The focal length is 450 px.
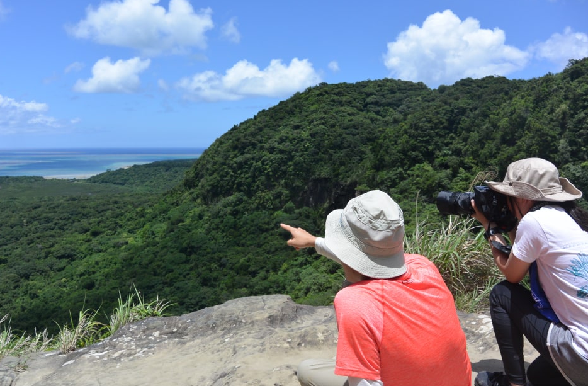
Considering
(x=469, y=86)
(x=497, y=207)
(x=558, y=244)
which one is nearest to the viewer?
(x=558, y=244)

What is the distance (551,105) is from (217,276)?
16559 mm

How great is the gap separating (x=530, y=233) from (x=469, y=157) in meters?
18.9

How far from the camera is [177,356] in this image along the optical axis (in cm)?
310

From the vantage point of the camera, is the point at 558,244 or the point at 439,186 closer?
the point at 558,244

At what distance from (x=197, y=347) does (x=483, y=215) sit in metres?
2.17

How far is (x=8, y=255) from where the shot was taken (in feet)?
105

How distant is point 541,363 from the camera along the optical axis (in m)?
1.88

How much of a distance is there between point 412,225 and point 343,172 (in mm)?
16927

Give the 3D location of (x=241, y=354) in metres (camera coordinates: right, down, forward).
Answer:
(-0.34, 1.03, 2.90)

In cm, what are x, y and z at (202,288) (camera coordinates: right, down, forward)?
(-434, 450, 2150)

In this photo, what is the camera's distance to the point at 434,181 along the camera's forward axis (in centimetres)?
1866

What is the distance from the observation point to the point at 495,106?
71.6 ft

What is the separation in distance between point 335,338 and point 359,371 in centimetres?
188

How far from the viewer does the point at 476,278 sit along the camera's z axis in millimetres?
3572

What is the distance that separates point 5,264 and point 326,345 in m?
33.9

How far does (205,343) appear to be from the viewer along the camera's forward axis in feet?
10.6

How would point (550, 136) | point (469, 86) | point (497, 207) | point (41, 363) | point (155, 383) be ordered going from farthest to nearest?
point (469, 86)
point (550, 136)
point (41, 363)
point (155, 383)
point (497, 207)

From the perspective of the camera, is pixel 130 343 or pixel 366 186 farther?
pixel 366 186

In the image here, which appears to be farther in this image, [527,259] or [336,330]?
[336,330]

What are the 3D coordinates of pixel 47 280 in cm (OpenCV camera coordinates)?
(-1493, 530, 2750)

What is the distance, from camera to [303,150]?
3118 cm

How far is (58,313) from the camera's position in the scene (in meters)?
20.2
